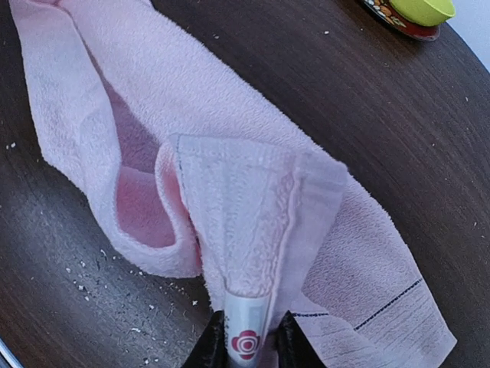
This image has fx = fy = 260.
Shift the hand to face the pink towel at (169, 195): how much over and up or down?
(A) right by 4.3 cm and down by 2.8 cm (B) left by 4.3 cm and up by 2.8 cm (C) right by 4.3 cm and up by 2.8 cm (D) left by 4.3 cm and down by 2.8 cm
Answer:
(B)
The pink towel: still ahead of the fingertips after they advance 10 cm in the direction they face?
(A) No (B) Yes
Answer:
(A)
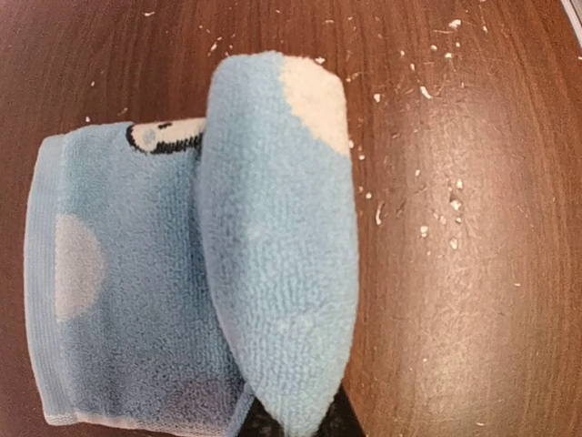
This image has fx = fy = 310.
Shift the hand to face the blue towel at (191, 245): how much over and up or down?
(A) right by 3.8 cm and down by 4.0 cm (B) right by 3.8 cm and up by 4.0 cm (C) left by 3.8 cm and down by 4.0 cm (D) left by 3.8 cm and up by 4.0 cm
Answer:
(D)
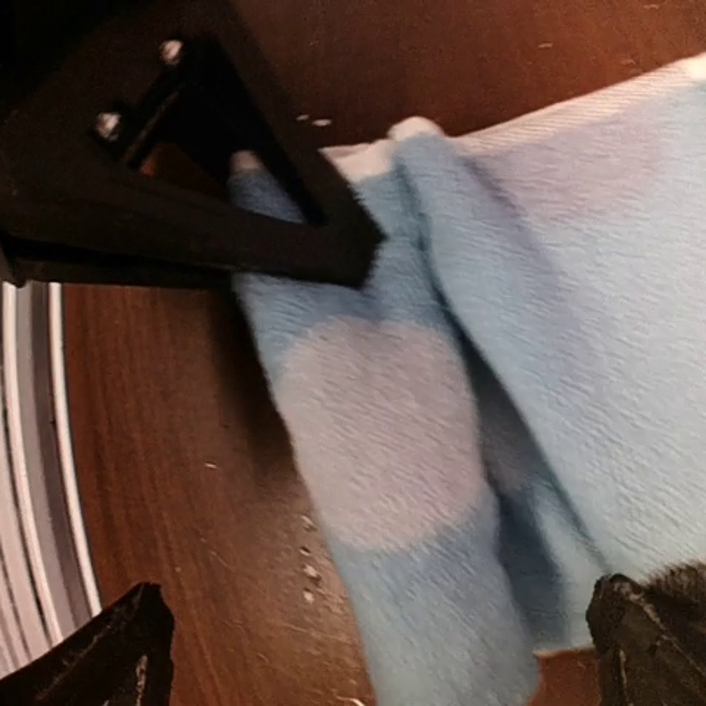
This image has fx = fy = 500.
Shift the hand to face the cloth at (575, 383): how much over and up or down?
(A) right by 4.3 cm and down by 3.7 cm (B) left by 4.3 cm and up by 3.7 cm (C) left by 4.3 cm and down by 3.7 cm (D) right by 4.3 cm and up by 3.7 cm
Answer:
(D)
